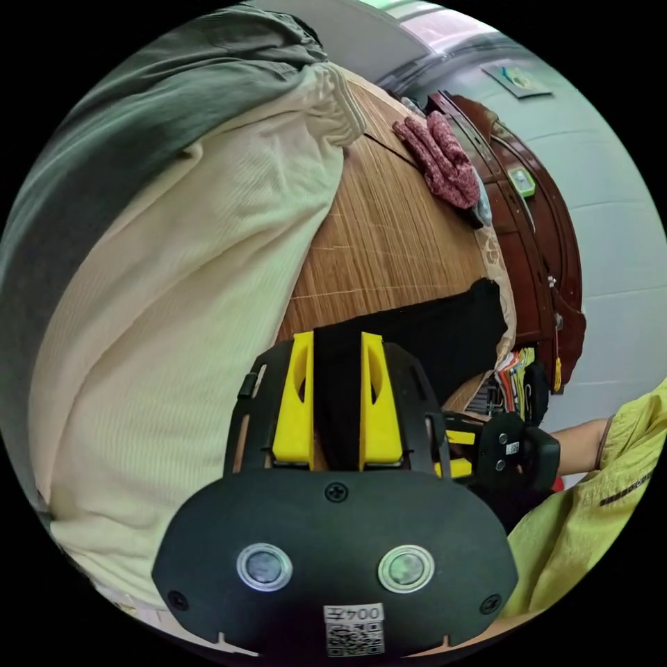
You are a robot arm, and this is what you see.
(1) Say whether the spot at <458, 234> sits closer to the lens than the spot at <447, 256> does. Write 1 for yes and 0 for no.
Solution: 0
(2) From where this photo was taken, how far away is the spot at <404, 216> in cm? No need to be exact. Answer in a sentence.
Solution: The scene depth at the spot at <404, 216> is 33 cm.
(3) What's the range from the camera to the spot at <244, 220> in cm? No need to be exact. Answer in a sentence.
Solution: The spot at <244, 220> appears at a camera distance of 13 cm.
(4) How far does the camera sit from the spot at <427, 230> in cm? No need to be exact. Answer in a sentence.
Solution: The spot at <427, 230> sits 38 cm from the camera.
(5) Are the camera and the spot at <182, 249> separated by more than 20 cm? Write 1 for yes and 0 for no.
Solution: 0
